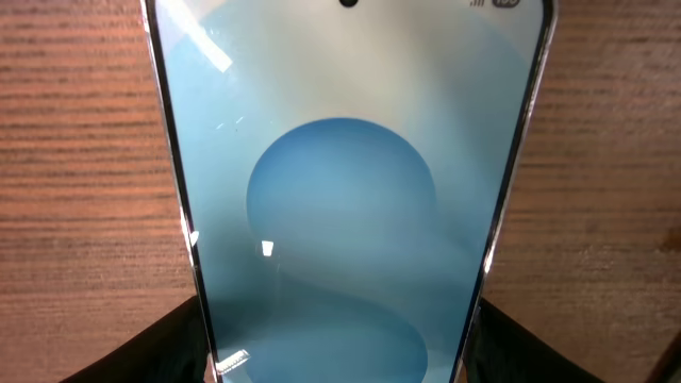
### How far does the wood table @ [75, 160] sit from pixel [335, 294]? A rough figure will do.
0.07 m.

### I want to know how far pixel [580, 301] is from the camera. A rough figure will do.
0.10 m.

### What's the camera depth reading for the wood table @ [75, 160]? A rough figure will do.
0.08 m.

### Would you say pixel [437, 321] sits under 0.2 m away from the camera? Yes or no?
Yes.

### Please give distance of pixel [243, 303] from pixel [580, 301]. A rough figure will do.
0.10 m.

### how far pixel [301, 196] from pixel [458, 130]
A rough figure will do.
0.03 m.

